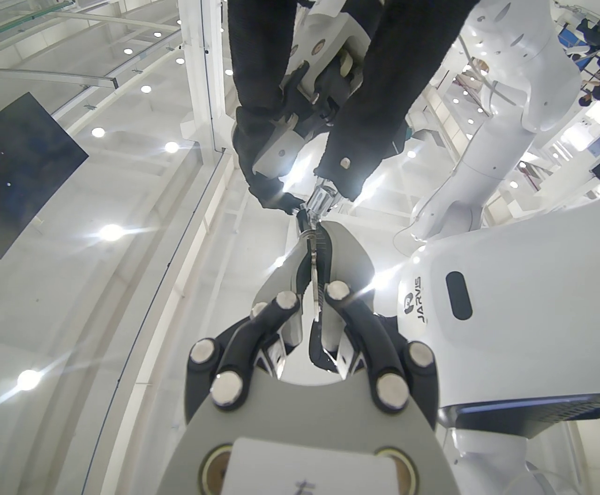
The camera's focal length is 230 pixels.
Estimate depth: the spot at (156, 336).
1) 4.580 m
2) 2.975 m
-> 2) 2.975 m
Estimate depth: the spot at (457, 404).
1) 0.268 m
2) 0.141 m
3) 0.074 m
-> 1) 0.268 m
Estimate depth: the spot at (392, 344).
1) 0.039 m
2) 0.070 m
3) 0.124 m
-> 2) 0.070 m
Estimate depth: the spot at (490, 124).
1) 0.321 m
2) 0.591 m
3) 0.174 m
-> 1) 0.321 m
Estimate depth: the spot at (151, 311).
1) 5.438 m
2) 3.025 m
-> 2) 3.025 m
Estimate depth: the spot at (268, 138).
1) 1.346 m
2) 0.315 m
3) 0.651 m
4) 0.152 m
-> 4) 0.152 m
